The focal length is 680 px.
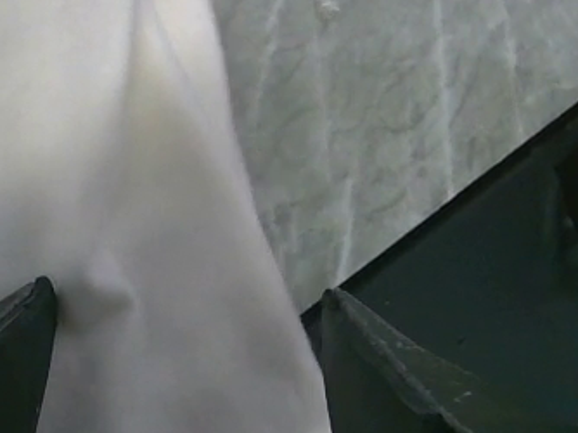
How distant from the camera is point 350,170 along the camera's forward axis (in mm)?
206

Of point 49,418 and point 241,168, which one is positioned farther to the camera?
point 241,168

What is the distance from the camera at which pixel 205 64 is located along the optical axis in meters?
0.169

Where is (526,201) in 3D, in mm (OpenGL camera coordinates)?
(84, 5, -251)

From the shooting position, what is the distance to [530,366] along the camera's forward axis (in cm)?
25.2

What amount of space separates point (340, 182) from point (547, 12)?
0.383 ft

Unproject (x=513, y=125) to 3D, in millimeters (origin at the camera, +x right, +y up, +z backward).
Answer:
(78, 32, -249)

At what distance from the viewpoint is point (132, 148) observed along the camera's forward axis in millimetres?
158

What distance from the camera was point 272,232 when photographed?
7.46 inches

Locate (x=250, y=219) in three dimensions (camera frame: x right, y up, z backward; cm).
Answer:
(-1.0, -0.1, -17.5)

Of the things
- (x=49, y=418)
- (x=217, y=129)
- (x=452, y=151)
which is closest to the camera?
(x=49, y=418)

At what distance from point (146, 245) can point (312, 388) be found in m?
0.062

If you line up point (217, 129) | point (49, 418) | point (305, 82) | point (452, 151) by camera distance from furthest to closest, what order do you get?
point (452, 151) → point (305, 82) → point (217, 129) → point (49, 418)

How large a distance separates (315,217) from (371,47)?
55 mm

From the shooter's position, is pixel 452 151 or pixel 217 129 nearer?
pixel 217 129

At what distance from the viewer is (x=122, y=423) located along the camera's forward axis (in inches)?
6.16

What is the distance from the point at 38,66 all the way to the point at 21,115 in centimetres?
1.2

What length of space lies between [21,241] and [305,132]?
0.087 meters

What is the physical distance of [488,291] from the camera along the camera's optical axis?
239 millimetres

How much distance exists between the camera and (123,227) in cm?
15.7

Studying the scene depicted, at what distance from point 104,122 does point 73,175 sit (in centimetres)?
1.4

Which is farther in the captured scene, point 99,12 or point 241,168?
point 241,168

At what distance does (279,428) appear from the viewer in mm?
179
